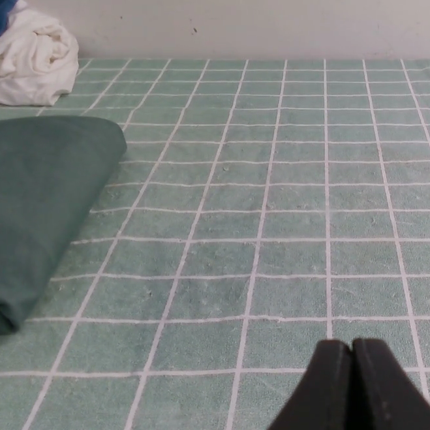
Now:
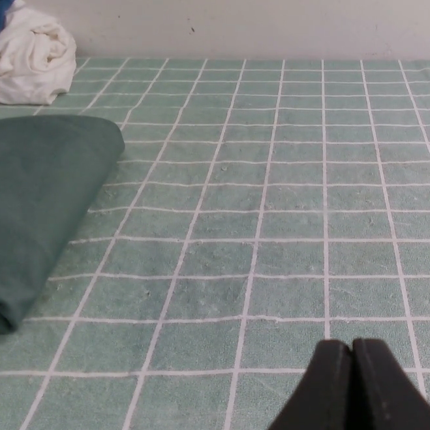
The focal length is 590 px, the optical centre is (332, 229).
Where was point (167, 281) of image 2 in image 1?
[169, 281]
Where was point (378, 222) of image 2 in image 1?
[380, 222]
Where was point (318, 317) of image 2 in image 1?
[321, 316]
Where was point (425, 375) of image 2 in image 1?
[428, 374]
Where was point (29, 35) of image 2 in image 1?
[32, 36]
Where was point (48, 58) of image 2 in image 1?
[51, 59]
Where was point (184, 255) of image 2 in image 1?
[186, 255]
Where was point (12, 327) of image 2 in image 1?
[14, 327]
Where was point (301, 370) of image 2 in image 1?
[303, 370]
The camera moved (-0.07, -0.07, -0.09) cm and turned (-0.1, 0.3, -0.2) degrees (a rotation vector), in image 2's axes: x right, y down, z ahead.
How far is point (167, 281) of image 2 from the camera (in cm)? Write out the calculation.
Match in image 1: (169, 281)
Lens distortion: small
Corrected for the turn = (169, 281) rotated by (0.1, -0.3, 0.2) degrees = (166, 279)
Disparity in y = 279 − 281 = -2 px, too small to triangulate
Estimated depth ≈ 37.6 cm
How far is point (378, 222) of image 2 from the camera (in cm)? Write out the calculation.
Match in image 1: (380, 222)
Lens distortion: small
Corrected for the turn = (380, 222) rotated by (0.1, -0.3, 0.2) degrees = (377, 221)
Disparity in x = 377 − 378 = -1 px, too small to triangulate
Estimated depth ≈ 43.9 cm
